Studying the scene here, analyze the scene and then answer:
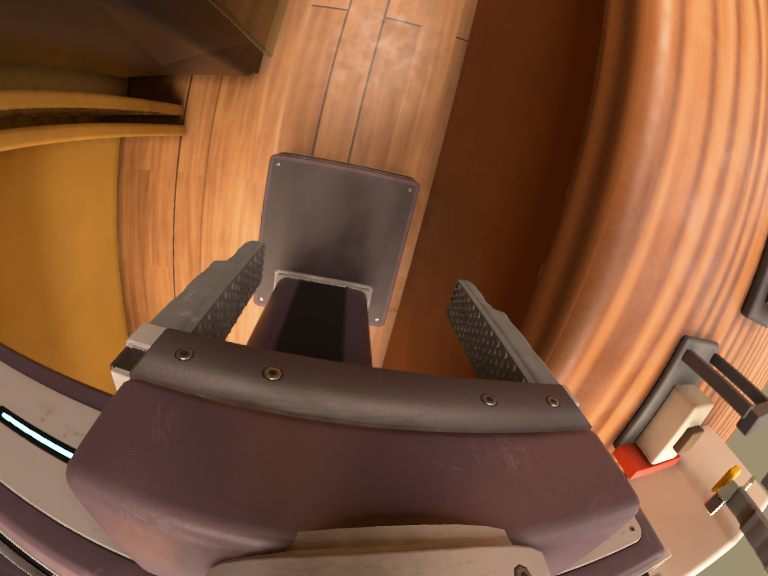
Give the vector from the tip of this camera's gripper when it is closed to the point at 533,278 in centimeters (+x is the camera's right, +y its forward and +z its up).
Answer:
(21.6, 22.9, 0.8)

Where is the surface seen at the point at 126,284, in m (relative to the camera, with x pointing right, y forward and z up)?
(-1.078, 1.082, 0.015)

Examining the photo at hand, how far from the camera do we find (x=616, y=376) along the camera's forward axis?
0.280 meters

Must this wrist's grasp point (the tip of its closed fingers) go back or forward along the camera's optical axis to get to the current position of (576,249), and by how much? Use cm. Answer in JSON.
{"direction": "forward", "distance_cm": 7.1}

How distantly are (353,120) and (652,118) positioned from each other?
910 mm

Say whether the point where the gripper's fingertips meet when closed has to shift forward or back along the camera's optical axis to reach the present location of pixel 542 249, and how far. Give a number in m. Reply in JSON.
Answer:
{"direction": "forward", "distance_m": 0.217}

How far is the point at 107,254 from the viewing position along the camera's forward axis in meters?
0.944

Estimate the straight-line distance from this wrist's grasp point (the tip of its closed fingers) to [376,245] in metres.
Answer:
0.688

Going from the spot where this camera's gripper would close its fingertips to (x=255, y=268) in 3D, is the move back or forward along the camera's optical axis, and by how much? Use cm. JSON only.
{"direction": "back", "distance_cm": 2.8}

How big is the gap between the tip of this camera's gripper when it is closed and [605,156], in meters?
0.235

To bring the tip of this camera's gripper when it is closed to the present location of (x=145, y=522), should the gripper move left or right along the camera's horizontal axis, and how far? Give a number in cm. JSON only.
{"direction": "left", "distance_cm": 2.0}

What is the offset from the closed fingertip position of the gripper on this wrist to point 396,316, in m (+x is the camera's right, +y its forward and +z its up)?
(0.060, 1.028, -0.110)

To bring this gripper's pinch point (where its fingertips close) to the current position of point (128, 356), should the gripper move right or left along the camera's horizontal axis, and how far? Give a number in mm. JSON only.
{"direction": "left", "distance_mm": 53}

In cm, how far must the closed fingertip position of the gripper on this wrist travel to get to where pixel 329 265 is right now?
70.7

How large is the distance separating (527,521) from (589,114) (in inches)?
13.36

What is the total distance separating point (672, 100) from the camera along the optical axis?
0.167 meters

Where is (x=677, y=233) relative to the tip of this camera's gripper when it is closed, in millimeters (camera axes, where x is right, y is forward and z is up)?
(288, 32, 46)

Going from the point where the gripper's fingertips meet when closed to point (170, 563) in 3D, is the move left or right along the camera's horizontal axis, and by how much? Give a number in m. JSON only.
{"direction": "left", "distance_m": 0.026}

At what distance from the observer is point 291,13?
764mm

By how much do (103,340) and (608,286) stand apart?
5.000 ft
